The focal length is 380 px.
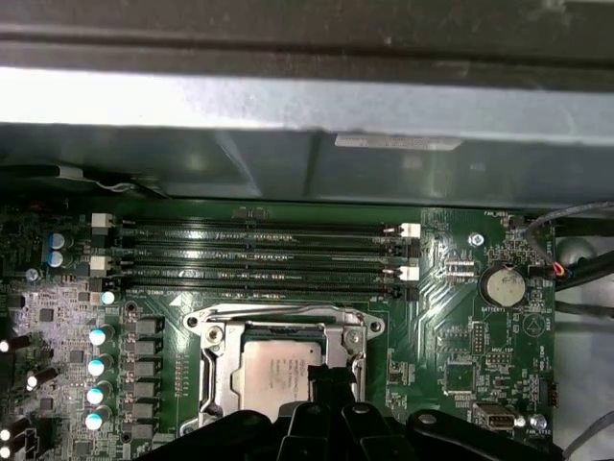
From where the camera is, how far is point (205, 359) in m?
0.189

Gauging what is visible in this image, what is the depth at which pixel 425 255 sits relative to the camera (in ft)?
0.651

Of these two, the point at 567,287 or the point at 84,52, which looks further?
the point at 567,287

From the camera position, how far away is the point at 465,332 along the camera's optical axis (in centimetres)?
19.8

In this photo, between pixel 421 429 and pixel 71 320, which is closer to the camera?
pixel 421 429

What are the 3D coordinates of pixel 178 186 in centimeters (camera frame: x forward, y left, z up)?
(18.3, 6.2, 2.4)

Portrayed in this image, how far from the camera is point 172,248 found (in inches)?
7.62

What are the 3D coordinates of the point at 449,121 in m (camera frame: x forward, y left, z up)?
(0.049, -0.019, 0.015)

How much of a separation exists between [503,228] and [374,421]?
0.457 ft

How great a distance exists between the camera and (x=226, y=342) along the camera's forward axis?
18.8 cm

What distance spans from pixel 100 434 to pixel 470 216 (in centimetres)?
22.2

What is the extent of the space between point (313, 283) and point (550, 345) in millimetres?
130

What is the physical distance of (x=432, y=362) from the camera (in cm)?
19.7

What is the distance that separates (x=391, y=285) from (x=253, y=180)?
9.2 centimetres

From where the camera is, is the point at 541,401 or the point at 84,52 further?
the point at 541,401

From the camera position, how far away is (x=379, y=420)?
106 millimetres

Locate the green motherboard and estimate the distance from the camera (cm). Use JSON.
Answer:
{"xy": [460, 327], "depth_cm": 19.8}

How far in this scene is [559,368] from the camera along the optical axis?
0.699 ft
